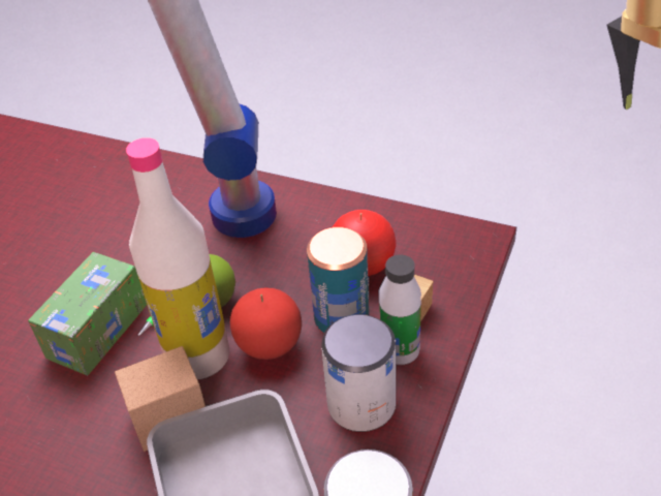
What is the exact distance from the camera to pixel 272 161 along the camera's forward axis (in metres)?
2.491

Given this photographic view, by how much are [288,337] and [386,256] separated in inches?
6.63

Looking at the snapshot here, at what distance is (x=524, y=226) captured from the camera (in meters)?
2.229

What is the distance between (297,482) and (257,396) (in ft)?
0.323

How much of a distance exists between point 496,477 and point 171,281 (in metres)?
1.092

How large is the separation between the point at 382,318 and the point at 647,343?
122.8cm

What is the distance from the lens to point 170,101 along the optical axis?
9.020ft

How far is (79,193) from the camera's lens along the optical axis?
3.931ft

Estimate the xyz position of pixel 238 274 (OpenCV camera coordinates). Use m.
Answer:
(-0.118, 0.034, 1.064)

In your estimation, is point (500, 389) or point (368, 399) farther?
point (500, 389)

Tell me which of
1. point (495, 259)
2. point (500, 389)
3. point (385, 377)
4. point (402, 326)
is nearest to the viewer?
point (385, 377)

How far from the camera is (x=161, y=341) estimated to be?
0.919 m

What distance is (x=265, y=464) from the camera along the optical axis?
33.91 inches

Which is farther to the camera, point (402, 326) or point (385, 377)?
point (402, 326)

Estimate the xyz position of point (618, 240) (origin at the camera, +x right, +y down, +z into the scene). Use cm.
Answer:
(74.5, -2.0, 217.4)

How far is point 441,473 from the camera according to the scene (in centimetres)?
171.9

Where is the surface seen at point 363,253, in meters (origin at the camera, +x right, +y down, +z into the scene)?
(0.035, 0.006, 0.908)

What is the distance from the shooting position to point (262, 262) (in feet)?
3.531

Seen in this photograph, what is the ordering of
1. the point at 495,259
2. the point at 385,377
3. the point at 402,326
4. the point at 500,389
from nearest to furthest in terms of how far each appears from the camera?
the point at 385,377, the point at 402,326, the point at 495,259, the point at 500,389

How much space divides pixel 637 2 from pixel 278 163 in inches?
64.37

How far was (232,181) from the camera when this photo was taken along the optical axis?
3.491 feet

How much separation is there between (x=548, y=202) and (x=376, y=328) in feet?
5.133
